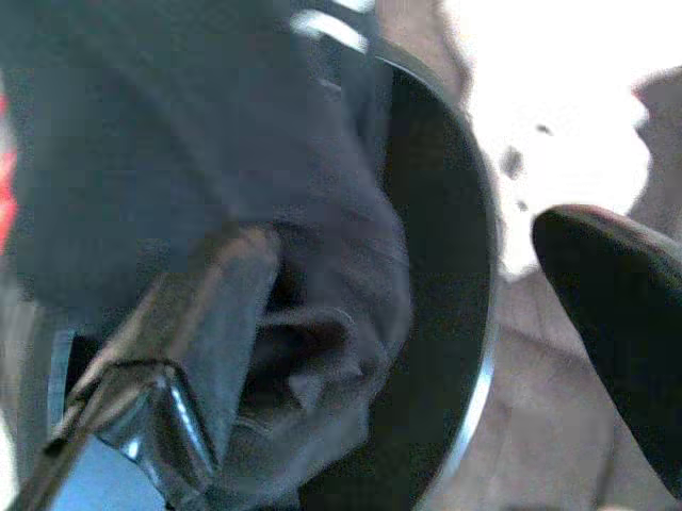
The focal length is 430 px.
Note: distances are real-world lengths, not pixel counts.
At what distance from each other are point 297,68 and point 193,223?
0.141 feet

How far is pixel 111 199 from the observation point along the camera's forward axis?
3.59 inches

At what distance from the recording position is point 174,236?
0.095 m

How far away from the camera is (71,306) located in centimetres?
8.9

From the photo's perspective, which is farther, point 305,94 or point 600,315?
point 305,94

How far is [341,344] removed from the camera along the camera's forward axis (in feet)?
0.404

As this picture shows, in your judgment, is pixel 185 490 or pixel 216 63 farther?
pixel 216 63

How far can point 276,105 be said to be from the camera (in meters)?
0.103

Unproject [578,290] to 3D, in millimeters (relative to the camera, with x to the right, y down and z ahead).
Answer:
(48, 8, 87)

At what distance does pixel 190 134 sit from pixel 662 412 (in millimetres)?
101

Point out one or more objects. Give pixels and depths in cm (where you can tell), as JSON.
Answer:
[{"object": "bucket wall", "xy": [448, 266]}, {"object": "garment", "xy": [160, 137], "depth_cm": 9.2}]

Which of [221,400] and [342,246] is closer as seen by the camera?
[221,400]

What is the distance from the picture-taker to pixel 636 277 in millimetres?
73

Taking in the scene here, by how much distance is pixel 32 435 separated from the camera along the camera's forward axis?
11.4cm

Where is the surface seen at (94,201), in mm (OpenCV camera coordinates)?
(-51, -10, 91)

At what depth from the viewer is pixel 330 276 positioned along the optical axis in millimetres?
128

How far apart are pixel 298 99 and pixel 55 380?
9.4 cm
